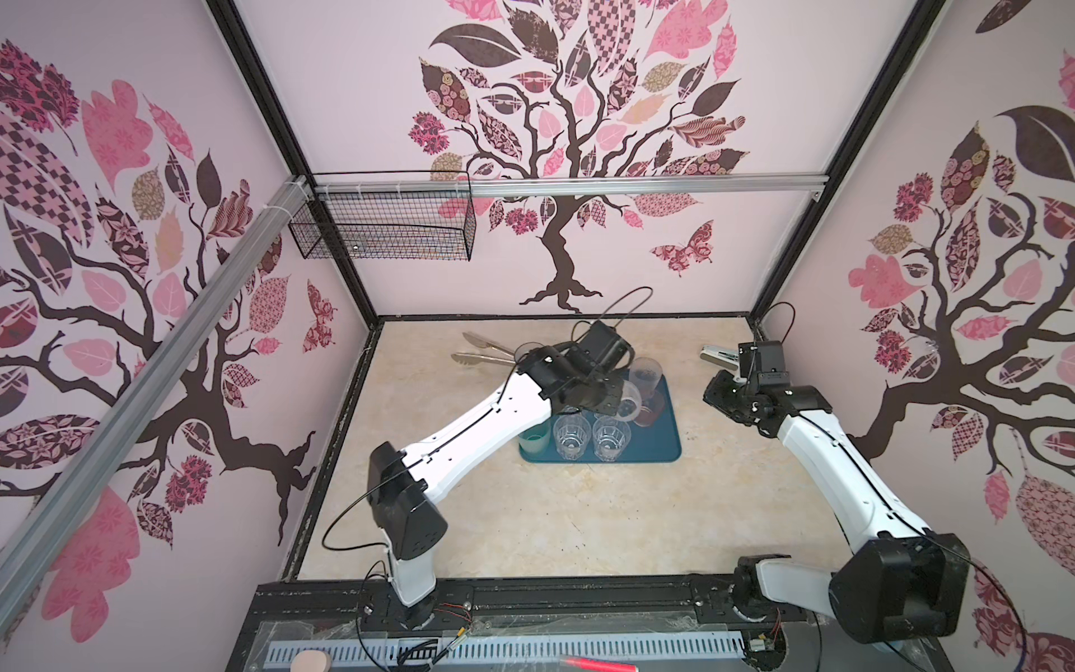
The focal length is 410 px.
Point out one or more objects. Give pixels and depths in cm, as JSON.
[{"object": "black wire basket", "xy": [358, 213], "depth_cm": 95.2}]
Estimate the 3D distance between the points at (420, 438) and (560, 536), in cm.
39.9
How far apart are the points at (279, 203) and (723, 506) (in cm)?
112.1
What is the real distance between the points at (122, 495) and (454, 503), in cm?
51.7
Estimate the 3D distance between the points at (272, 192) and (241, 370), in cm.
37.2
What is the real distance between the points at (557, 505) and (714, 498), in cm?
34.5
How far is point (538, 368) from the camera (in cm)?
52.5
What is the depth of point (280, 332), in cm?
83.3
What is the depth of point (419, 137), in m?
0.870
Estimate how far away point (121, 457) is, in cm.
50.3
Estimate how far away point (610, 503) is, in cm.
88.3
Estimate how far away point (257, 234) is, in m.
0.751
